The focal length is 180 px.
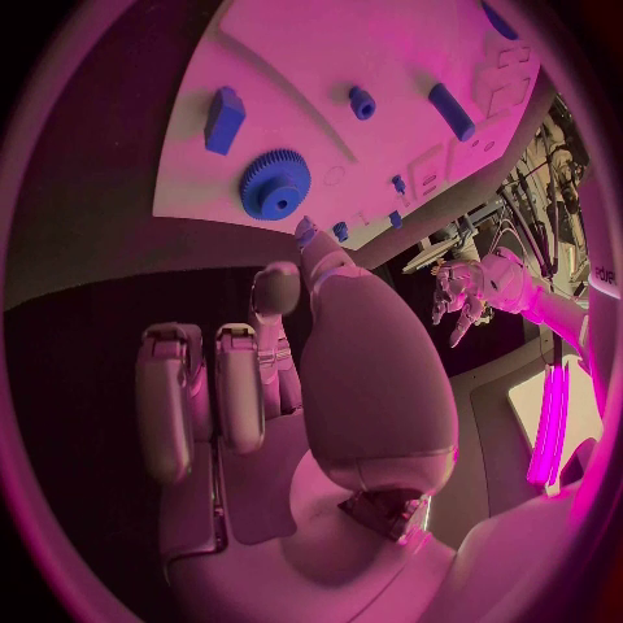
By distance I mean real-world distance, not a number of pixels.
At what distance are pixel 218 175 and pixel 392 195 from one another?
236 mm

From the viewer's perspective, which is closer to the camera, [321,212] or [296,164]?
[296,164]

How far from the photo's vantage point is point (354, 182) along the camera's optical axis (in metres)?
0.172

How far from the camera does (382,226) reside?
0.325 metres

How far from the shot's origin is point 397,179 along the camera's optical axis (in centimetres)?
18.2

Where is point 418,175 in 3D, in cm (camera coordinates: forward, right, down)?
(17.7, 14.8, -14.3)

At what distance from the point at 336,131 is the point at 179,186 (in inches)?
4.44

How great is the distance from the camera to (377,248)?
47.2 centimetres

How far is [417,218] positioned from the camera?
1.179 feet

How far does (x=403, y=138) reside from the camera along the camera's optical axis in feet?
0.390

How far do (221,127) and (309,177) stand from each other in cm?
8.6

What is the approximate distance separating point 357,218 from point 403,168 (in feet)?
0.322

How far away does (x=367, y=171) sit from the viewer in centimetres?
16.1

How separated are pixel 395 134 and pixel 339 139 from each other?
5.3 cm

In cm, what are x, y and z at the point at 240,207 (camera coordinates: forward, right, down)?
(14.1, -5.9, -7.5)

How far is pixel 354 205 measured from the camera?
21.7 cm

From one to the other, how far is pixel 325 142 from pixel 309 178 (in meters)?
0.027

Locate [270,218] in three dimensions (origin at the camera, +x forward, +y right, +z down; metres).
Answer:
(0.139, -0.030, -0.063)

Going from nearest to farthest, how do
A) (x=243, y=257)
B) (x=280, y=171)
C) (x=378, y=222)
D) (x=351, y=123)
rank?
1. (x=351, y=123)
2. (x=280, y=171)
3. (x=243, y=257)
4. (x=378, y=222)

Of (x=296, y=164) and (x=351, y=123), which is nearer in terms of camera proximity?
(x=351, y=123)

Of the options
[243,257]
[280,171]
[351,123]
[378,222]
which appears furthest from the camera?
[378,222]

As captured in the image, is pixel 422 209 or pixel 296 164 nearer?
pixel 296 164

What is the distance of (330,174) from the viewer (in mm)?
149
